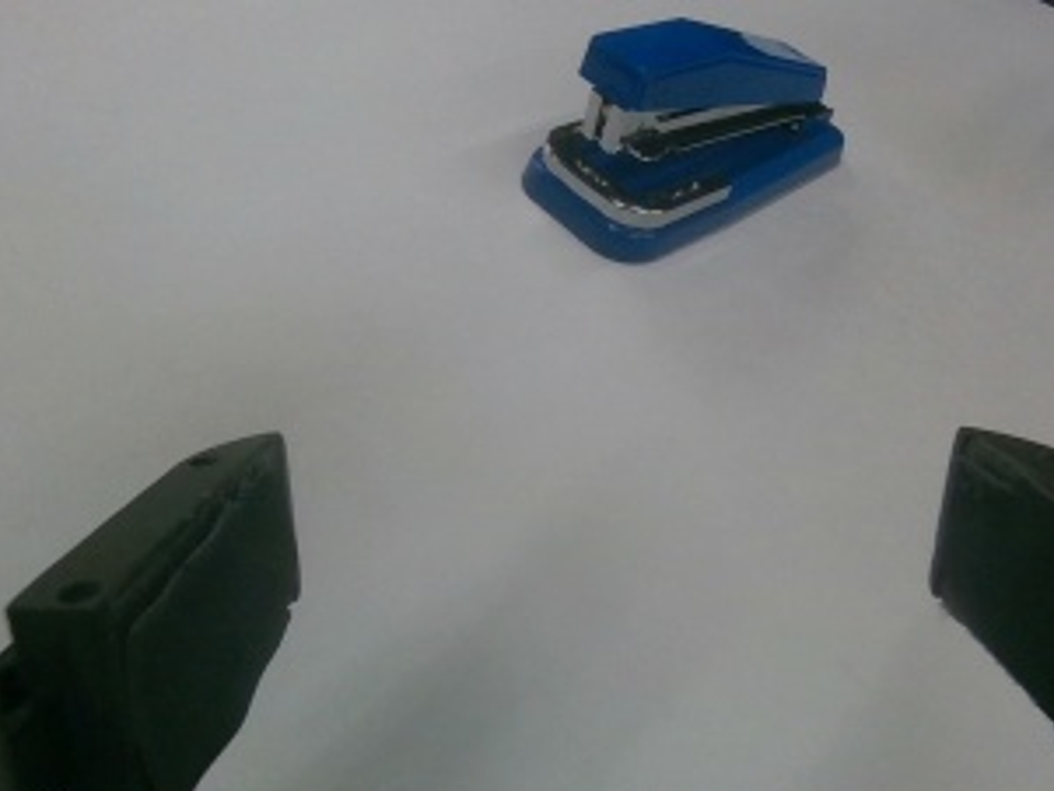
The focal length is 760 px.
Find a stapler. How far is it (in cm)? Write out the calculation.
Pixel: (705, 131)
Edge pixels: (532, 194), (808, 57)
Apparent size = √((808 - 532)² + (194 - 57)²) = 308 px
Physical size ≈ 11.0 cm
Depth = focal length · physical size / apparent size = 760 · 11.0 / 308 = 27.1 cm
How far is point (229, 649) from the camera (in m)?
0.078
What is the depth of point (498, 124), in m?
0.283
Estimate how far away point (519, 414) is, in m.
0.197
